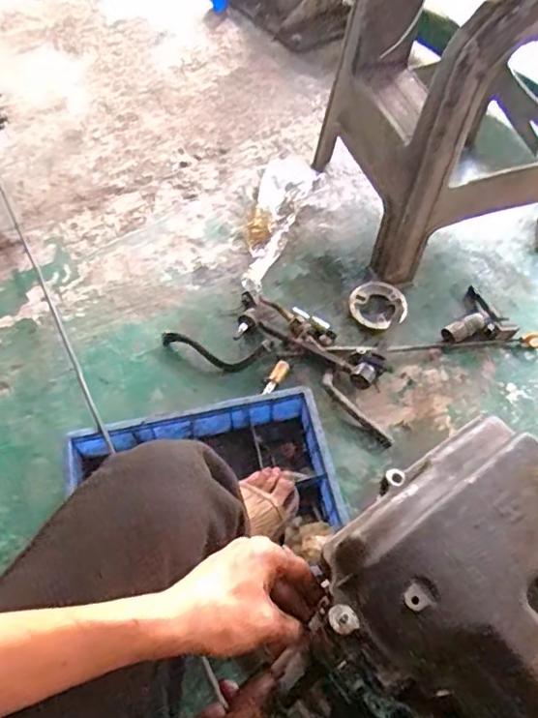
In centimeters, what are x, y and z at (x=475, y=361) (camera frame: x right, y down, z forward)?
(41.6, 0.5, 115.8)

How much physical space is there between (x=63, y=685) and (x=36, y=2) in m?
1.927

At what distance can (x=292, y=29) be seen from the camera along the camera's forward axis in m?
1.690

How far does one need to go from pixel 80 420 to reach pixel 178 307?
0.305 metres

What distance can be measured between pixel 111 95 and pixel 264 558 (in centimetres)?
145.2

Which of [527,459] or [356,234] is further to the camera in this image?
[356,234]

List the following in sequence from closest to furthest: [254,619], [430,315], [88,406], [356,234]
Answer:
[254,619], [88,406], [430,315], [356,234]

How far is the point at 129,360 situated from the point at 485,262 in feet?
2.674

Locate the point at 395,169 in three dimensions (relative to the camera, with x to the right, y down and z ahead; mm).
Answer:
(246, -369, 1121)

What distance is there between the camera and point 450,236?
1.332m

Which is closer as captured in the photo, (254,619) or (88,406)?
(254,619)

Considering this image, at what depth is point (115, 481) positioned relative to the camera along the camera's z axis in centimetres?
42.6

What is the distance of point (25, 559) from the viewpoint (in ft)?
1.309

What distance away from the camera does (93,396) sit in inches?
42.70

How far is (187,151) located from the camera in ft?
4.677

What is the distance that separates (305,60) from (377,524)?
5.161ft

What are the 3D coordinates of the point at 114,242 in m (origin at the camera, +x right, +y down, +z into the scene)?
(-0.341, -0.258, 1.271)

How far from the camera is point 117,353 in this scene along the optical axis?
3.738ft

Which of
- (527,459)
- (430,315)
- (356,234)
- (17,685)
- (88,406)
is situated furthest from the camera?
(356,234)

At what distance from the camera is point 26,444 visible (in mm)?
1037

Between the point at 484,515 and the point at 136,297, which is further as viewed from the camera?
the point at 136,297

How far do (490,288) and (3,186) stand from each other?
3.660 feet

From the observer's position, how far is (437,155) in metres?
1.029
